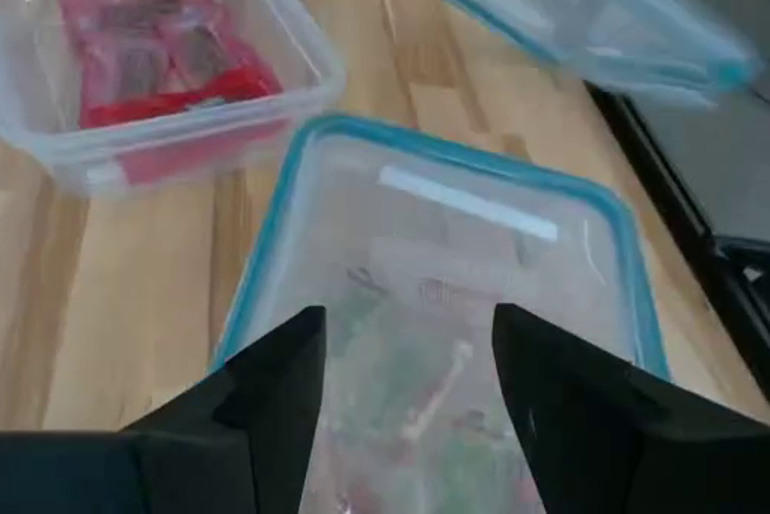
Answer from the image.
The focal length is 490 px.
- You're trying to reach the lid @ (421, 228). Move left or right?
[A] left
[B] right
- [B]
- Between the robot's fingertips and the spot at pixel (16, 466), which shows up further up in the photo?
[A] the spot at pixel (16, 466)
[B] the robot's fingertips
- [B]
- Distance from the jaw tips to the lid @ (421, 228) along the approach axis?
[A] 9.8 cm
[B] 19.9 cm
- [B]
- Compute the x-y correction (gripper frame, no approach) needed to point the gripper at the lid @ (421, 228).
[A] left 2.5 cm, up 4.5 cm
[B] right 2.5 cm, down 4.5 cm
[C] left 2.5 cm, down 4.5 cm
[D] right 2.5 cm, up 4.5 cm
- [B]
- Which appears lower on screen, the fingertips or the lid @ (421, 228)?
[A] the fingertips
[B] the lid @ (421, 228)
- [A]
